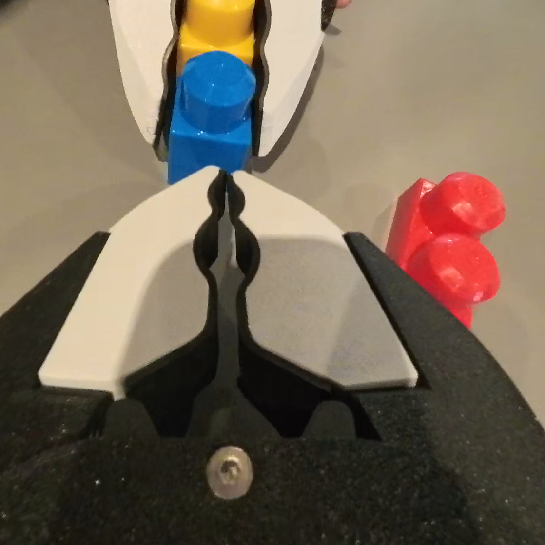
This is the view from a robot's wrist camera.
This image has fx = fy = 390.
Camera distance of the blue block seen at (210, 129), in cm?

13.7 cm

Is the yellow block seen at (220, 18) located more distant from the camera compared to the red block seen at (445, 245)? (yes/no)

No

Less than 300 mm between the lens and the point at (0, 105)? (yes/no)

Yes

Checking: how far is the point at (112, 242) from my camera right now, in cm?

8.8 cm

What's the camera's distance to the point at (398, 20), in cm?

25.6 cm

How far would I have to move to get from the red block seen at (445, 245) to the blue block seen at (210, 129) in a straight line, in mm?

96 mm

